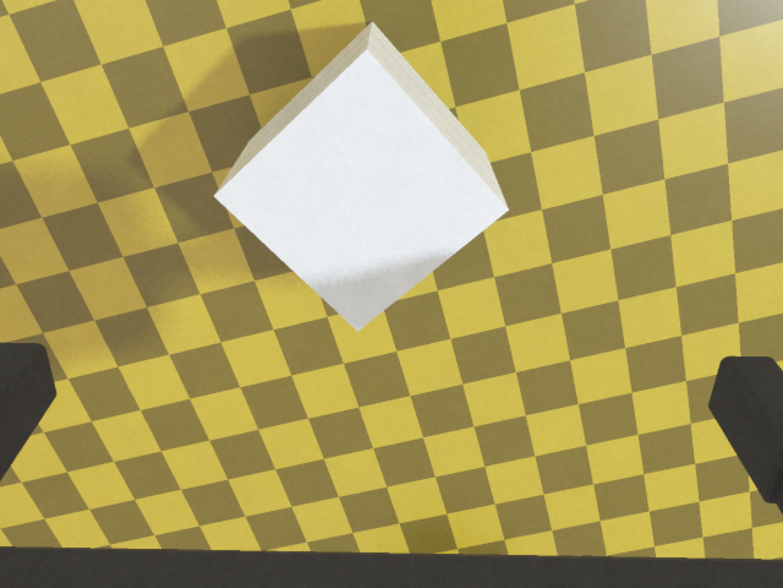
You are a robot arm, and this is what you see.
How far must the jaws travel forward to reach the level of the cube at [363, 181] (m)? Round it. 0.06 m
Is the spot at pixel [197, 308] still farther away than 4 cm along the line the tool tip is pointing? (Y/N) Y
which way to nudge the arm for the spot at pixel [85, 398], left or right left
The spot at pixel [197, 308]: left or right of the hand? left
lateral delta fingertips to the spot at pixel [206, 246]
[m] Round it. left 0.05 m
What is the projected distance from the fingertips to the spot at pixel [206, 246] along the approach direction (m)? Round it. 0.10 m
